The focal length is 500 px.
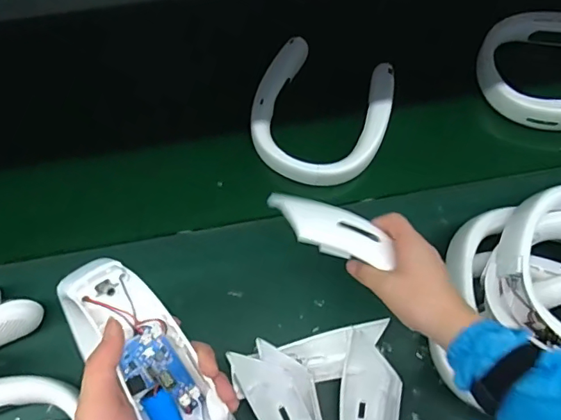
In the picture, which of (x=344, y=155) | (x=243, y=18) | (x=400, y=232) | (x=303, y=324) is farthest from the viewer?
(x=243, y=18)

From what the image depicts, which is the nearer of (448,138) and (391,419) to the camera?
(391,419)

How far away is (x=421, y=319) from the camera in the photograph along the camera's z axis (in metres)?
0.414

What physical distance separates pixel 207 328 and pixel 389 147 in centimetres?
52.3

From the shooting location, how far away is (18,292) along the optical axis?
59.4 cm

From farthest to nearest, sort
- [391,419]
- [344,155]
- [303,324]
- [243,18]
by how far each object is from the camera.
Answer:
1. [243,18]
2. [344,155]
3. [303,324]
4. [391,419]

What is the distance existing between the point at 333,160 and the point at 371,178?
0.335 metres

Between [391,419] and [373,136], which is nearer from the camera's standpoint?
[391,419]

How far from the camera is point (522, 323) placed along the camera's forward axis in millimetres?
517

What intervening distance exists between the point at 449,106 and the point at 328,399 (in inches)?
22.49

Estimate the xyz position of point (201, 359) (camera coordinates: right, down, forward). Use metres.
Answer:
(-0.052, 0.098, 0.325)

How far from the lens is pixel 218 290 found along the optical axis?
61.8cm

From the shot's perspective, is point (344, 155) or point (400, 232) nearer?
point (400, 232)

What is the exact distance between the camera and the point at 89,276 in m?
0.349

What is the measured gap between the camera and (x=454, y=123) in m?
0.880

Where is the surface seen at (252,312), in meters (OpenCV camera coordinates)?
(-0.035, 0.126, 0.608)

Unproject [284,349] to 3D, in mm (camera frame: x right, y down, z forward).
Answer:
(4, 160, 568)

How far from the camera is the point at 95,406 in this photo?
0.273 m

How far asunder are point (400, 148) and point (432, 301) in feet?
1.849

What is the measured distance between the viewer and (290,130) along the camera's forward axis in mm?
687

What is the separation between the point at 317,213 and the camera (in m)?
0.484

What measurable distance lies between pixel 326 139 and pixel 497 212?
0.235m

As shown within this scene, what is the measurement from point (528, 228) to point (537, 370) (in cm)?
19.7
